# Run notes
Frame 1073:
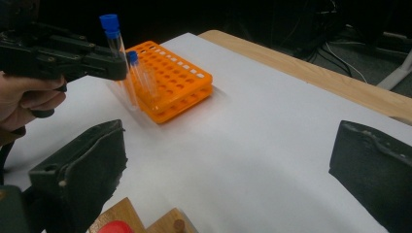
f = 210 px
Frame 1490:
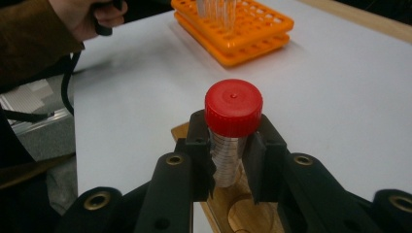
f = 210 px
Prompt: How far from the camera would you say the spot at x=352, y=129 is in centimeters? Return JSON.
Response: {"value_cm": 23.3}

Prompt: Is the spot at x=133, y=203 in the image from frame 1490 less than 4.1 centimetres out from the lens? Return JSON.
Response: {"value": false}

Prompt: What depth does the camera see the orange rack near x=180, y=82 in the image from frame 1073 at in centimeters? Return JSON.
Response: {"value_cm": 36.5}

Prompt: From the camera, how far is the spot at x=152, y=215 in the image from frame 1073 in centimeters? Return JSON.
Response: {"value_cm": 25.1}

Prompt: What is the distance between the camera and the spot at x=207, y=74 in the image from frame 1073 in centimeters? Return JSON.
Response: {"value_cm": 37.0}

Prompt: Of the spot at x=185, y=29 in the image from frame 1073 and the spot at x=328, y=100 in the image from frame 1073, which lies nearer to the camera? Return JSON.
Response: {"value": "spot at x=328, y=100 in the image from frame 1073"}

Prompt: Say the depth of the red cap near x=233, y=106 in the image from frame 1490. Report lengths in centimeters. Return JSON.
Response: {"value_cm": 8.0}

